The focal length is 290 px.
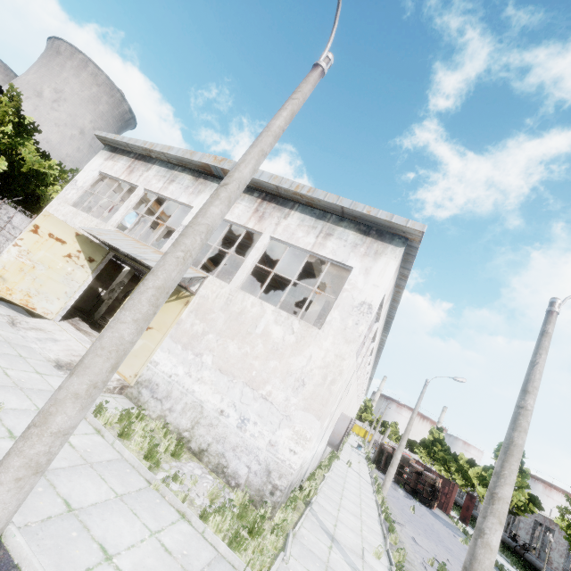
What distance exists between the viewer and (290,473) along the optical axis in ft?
26.8

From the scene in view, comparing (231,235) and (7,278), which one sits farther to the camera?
(231,235)

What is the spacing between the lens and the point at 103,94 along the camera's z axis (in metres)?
73.2

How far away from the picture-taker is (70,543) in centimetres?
403

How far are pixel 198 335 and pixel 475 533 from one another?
9.38 metres

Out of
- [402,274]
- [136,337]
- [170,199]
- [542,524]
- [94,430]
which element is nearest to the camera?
[136,337]

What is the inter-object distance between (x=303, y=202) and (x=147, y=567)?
1144cm

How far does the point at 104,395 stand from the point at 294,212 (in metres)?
9.64

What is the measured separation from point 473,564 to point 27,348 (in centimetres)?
1354

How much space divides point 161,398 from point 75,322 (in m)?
8.36

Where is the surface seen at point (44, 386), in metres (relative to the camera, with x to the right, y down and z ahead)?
(-6.53, 2.74, 7.73)

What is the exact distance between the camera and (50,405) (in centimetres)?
341

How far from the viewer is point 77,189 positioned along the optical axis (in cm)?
1638

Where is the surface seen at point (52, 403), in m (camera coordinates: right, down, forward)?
(-2.79, 1.41, 3.41)

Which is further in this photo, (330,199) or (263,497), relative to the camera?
(330,199)

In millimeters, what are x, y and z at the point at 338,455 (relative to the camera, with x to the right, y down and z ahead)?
(4605, 14743, 24766)

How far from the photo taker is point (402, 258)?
11492mm

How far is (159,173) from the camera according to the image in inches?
603

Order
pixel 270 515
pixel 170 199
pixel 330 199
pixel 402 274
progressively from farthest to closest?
1. pixel 170 199
2. pixel 402 274
3. pixel 330 199
4. pixel 270 515

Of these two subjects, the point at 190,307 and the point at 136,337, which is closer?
the point at 136,337

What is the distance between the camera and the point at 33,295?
12195mm

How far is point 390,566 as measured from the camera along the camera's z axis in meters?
9.47

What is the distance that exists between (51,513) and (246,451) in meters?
5.19
